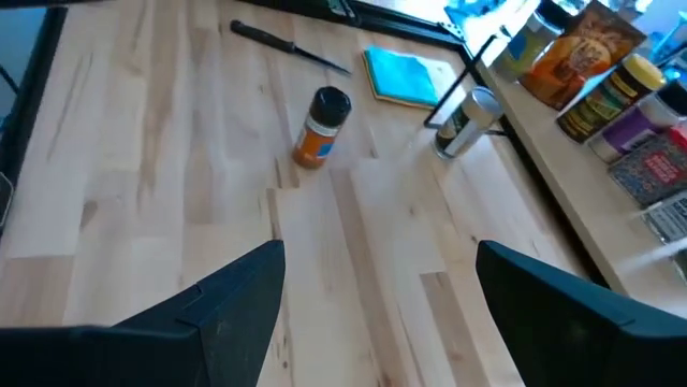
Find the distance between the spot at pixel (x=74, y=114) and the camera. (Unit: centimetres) It's 38.2 centimetres away.
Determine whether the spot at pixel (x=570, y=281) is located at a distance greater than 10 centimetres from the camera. No
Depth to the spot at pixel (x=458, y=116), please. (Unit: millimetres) Maybe 526 millimetres.
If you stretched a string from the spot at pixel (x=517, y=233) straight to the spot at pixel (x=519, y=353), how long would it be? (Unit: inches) approx 20.1 inches
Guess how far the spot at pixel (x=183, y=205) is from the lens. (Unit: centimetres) Estimated at 37.0 centimetres.
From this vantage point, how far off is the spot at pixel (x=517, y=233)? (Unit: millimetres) Roughly 543 millimetres.
